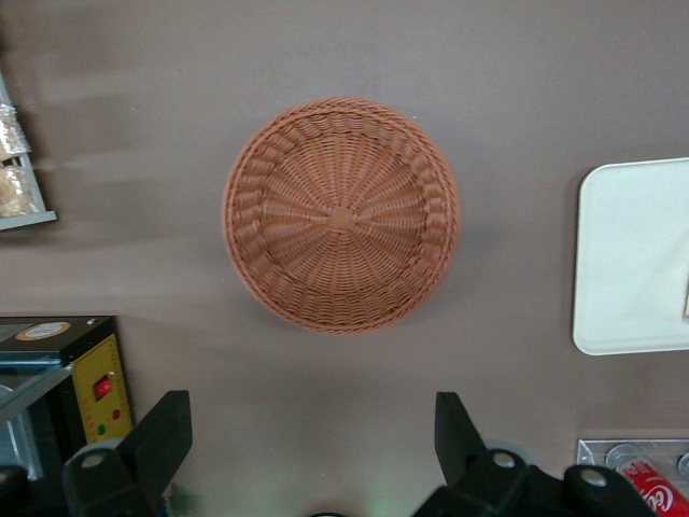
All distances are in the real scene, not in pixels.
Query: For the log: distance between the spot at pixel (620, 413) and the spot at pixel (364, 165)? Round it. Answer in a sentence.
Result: Measured point to point, the spot at pixel (620, 413) and the spot at pixel (364, 165) are 53 centimetres apart.
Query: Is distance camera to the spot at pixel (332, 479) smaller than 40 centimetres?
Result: No.
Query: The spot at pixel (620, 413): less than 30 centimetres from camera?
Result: No.
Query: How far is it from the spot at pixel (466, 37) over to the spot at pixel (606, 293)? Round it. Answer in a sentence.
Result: distance from the spot at pixel (466, 37) to the spot at pixel (606, 293) is roughly 39 centimetres
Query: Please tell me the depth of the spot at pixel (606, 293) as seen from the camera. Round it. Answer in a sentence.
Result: From the viewpoint of this photo, the spot at pixel (606, 293) is 58 centimetres away.
